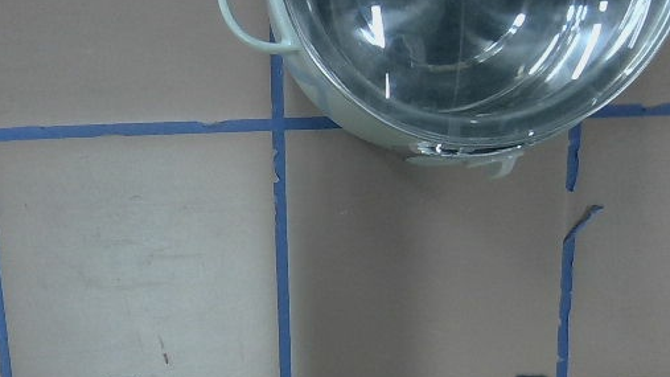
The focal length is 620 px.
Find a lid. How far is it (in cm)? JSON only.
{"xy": [464, 61], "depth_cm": 43.7}
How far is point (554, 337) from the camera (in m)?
0.528
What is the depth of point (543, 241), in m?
0.513
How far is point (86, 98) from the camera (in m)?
0.489
